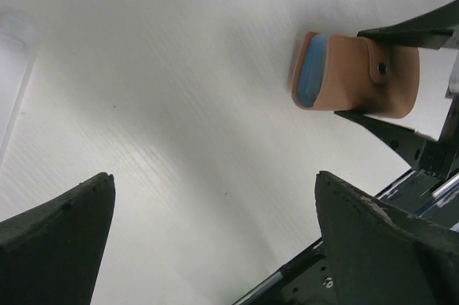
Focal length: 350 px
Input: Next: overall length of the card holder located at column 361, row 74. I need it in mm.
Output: About 109 mm.
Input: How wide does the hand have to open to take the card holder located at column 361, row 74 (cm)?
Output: About 5.8 cm.
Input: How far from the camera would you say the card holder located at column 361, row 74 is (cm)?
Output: About 27.5 cm.
